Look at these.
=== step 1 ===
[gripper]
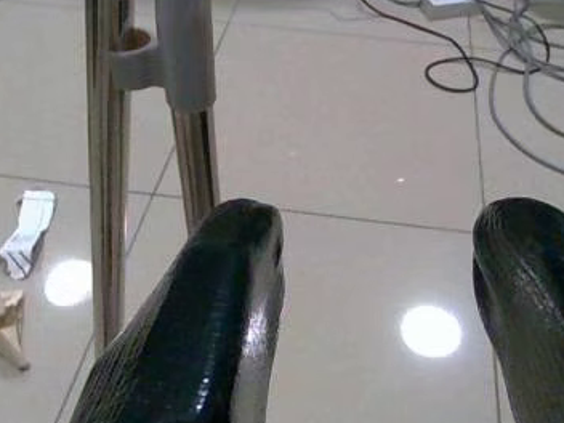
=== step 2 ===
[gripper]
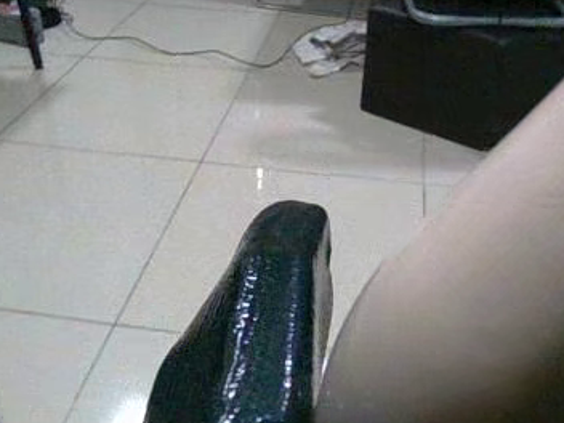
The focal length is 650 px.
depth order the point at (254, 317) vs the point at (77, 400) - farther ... point at (77, 400)
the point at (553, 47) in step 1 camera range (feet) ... 4.6
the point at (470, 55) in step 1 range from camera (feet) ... 4.5
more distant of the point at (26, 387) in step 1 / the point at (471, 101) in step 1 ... point at (471, 101) in step 1
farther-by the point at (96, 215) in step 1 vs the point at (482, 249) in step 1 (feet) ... 0.8
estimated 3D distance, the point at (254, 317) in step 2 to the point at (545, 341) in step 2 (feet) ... 0.1
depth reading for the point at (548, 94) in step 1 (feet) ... 4.2
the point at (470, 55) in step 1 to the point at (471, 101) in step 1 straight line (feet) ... 0.6
